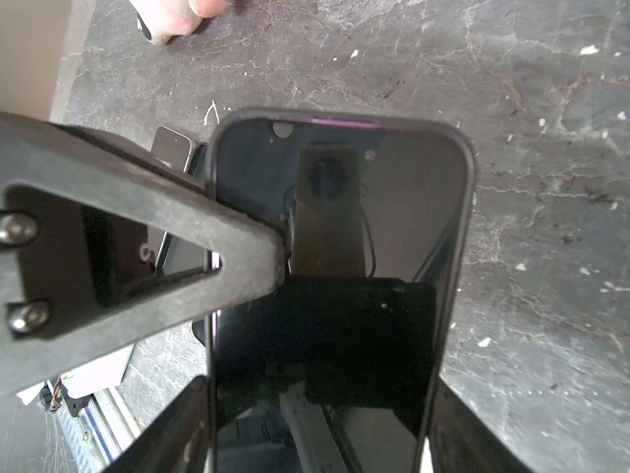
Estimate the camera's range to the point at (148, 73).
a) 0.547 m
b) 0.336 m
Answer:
b) 0.336 m
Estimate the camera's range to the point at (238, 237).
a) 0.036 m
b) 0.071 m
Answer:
b) 0.071 m
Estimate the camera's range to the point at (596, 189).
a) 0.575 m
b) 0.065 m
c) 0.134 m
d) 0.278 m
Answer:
c) 0.134 m
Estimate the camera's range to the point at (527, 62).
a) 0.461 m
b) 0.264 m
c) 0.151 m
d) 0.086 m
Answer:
c) 0.151 m
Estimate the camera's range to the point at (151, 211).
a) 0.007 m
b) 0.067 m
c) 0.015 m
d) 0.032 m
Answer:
b) 0.067 m
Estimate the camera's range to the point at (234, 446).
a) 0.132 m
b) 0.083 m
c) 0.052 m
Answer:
b) 0.083 m
